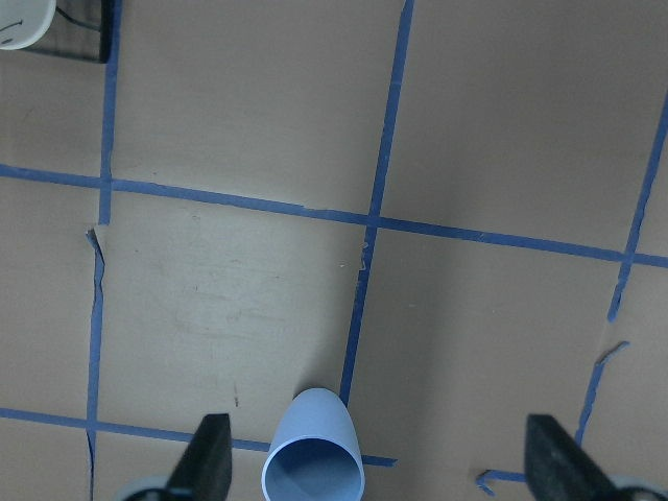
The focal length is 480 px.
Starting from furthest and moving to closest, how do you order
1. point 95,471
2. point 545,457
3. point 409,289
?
1. point 95,471
2. point 409,289
3. point 545,457

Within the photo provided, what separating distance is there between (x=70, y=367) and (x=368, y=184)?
33.5cm

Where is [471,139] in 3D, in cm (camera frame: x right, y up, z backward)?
(11.9, 10.0, -42.8)

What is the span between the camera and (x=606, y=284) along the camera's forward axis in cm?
45.5

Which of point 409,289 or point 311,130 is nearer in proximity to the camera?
point 311,130

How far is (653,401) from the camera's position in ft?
1.57

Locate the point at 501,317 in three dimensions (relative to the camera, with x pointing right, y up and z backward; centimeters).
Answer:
(15.6, -6.2, -46.0)

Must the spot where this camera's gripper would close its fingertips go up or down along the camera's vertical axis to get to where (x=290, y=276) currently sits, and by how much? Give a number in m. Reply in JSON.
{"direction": "up", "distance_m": 0.036}

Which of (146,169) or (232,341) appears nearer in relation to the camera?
(146,169)

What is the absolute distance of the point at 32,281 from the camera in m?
0.45

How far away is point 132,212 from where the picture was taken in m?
0.44

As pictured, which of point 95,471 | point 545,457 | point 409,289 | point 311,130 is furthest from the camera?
point 95,471

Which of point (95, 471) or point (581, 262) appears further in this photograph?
point (95, 471)

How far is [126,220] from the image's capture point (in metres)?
0.44

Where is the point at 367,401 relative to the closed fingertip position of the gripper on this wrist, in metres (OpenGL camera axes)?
(0.018, -0.089, -0.316)

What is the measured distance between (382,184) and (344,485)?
26.2 cm

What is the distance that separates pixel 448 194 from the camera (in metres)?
0.44

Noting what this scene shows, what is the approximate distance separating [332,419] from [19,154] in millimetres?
358

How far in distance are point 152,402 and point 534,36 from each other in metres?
0.48

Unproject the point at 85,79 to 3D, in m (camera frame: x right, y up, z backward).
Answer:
(-0.216, 0.148, -0.415)

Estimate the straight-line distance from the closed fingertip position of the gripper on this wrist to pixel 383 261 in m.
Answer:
0.29

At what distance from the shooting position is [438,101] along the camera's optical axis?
0.42m

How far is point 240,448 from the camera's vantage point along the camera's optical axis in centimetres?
48.5

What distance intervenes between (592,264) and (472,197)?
13.1 cm

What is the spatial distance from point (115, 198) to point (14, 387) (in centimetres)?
21.6

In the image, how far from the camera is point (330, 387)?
47.3 cm

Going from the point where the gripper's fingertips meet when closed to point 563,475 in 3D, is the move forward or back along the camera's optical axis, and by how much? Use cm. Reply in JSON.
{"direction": "back", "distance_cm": 4.0}
